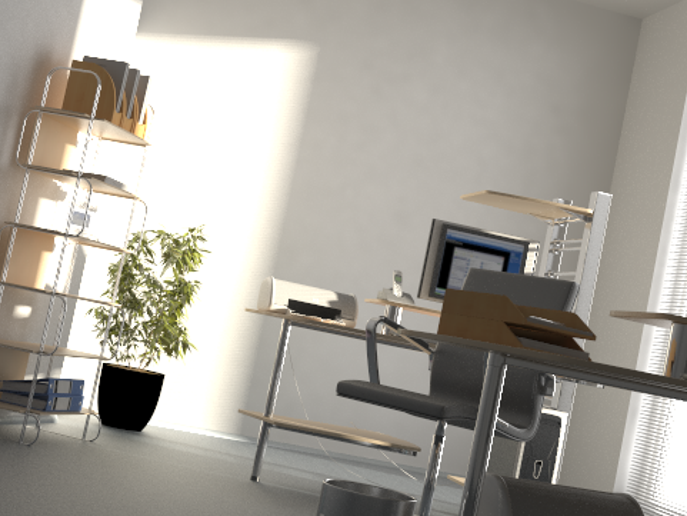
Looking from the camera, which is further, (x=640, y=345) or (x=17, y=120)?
(x=640, y=345)

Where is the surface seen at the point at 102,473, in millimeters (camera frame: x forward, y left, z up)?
(4812, 912, -815)

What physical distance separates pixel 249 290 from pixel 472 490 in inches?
179

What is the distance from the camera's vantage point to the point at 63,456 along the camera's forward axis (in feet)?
16.6

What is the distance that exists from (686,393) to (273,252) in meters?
4.70

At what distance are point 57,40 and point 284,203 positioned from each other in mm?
2027

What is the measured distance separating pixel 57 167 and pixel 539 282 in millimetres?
2326

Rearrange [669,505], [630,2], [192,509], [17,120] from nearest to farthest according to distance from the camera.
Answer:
1. [192,509]
2. [17,120]
3. [669,505]
4. [630,2]

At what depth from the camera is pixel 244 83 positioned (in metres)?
7.29

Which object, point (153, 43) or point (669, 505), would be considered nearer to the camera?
point (669, 505)

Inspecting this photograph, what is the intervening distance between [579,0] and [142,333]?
11.1ft

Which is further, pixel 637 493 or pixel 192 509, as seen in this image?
pixel 637 493

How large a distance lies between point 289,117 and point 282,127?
7 centimetres

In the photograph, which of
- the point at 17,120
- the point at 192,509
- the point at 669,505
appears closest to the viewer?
the point at 192,509

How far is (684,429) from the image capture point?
21.7 feet

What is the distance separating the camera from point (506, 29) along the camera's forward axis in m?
7.64

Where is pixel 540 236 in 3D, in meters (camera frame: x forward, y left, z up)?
(7.66, -1.20, 0.13)

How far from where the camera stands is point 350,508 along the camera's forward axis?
8.70 feet

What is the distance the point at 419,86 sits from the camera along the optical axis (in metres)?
7.51

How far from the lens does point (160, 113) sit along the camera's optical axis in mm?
7185

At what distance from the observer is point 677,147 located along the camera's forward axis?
275 inches

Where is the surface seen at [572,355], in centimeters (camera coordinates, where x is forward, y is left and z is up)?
(292, -53, -22)

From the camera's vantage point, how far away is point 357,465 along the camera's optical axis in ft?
23.5
